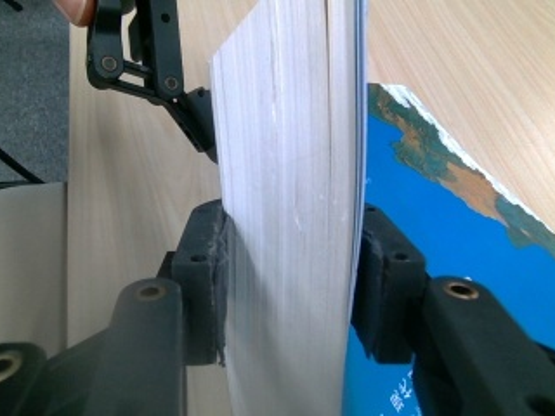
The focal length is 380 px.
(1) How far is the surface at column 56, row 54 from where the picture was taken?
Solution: 116.8 cm
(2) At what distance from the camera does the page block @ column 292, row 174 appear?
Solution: 8.6 cm
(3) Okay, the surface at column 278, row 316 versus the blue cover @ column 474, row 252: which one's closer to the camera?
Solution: The surface at column 278, row 316
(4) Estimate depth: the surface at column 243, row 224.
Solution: 9.7 cm
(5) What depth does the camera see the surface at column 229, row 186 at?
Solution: 10.0 cm
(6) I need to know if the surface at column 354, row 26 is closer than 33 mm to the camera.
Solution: No
